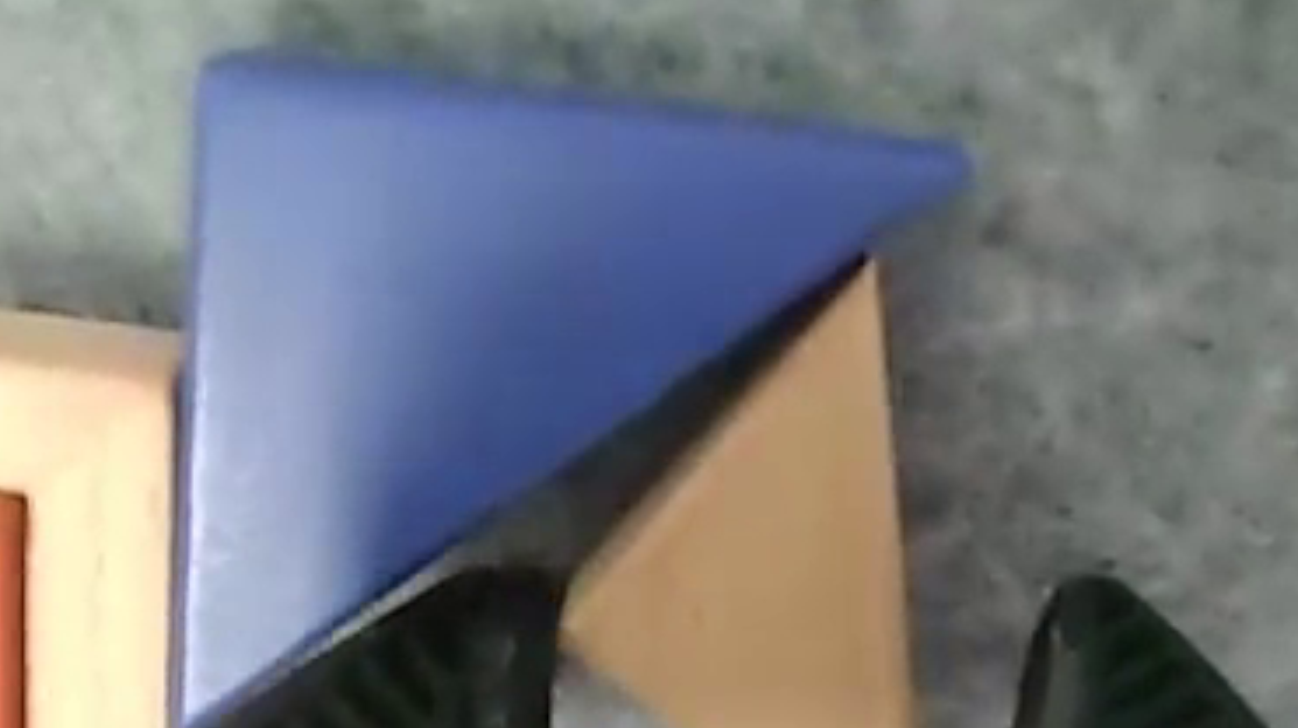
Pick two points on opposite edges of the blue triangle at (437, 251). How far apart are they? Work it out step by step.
Real span ≈ 3.2 cm
Edge pixels: (301, 57), (579, 452)
Span in the image = √((579 − 301)² + (452 − 57)²) = 483 px
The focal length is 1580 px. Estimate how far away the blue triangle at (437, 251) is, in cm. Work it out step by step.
Distance from the camera = focal length × real span / span in the image = 1580 × 3.2 / 483 = 10.5 cm
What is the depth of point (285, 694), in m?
0.106
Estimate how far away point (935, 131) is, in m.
0.108
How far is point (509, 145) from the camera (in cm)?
10.3
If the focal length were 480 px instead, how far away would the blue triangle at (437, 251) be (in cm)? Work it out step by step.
Distance from the camera = focal length × real span / span in the image = 480 × 3.2 / 483 = 3.2 cm
